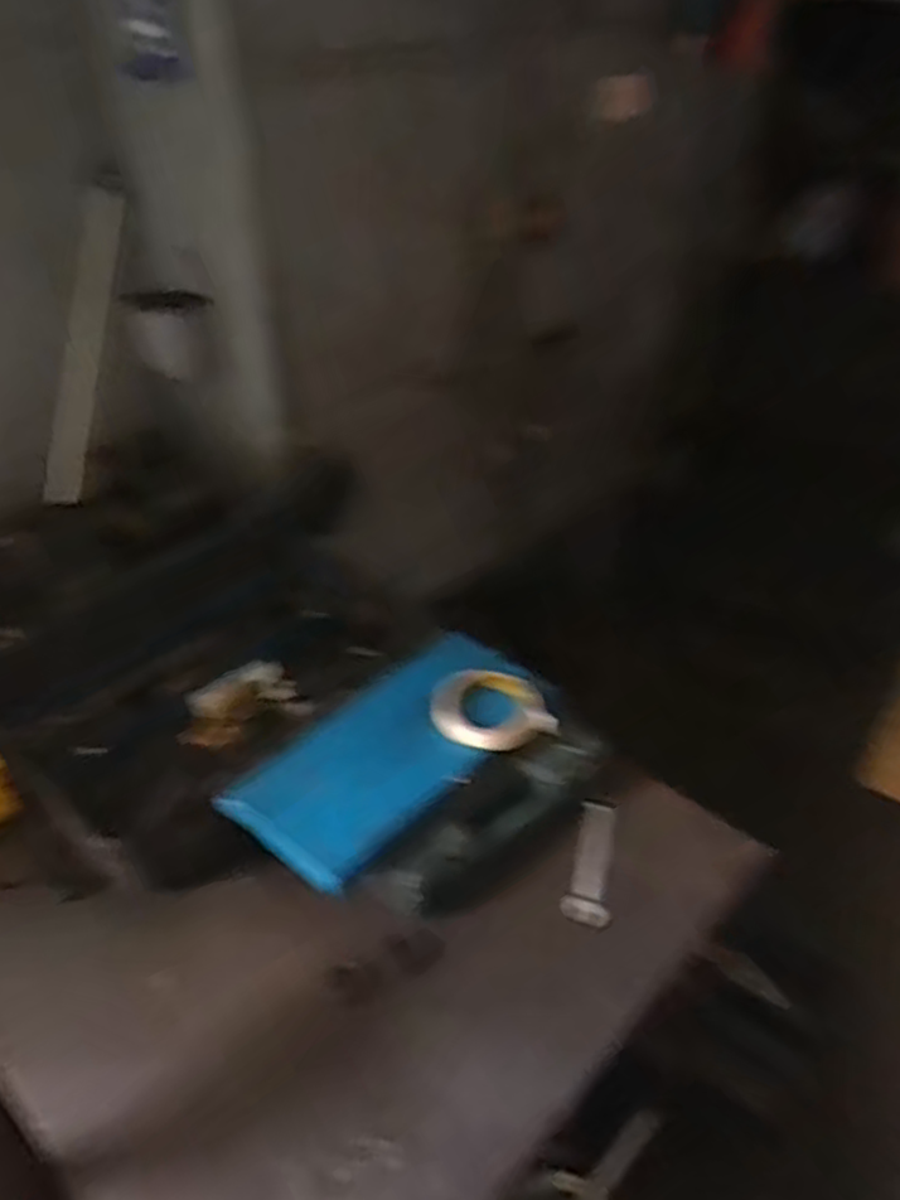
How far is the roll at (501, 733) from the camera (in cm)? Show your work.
Edges: (429, 705), (558, 723)
Physical span ≈ 13.2 cm
Apparent span = √((558 - 429)² + (723 - 705)²) = 130 px
Focal length ≈ 880 px
Distance = focal length × physical span / apparent span = 880 × 13.2 / 130 = 89.4 cm
